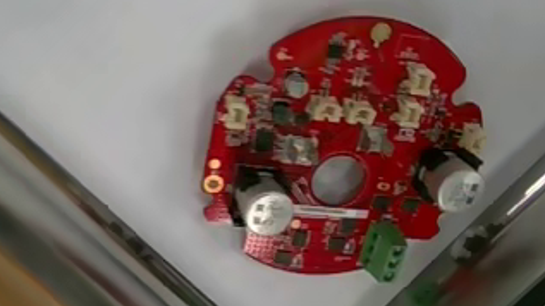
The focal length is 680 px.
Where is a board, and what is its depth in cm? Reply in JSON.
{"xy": [342, 150], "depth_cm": 21.8}
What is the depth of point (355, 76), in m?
0.207
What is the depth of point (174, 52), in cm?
21.0
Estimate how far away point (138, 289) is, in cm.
21.9
